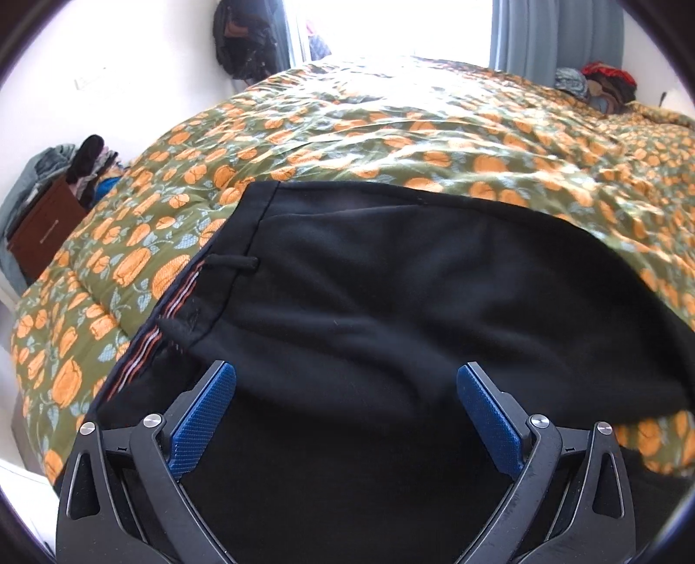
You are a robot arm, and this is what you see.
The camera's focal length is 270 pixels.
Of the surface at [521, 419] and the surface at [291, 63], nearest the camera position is the surface at [521, 419].
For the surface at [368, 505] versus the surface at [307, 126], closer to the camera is the surface at [368, 505].
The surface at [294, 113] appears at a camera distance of 40 cm.
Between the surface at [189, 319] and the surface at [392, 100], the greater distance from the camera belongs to the surface at [392, 100].
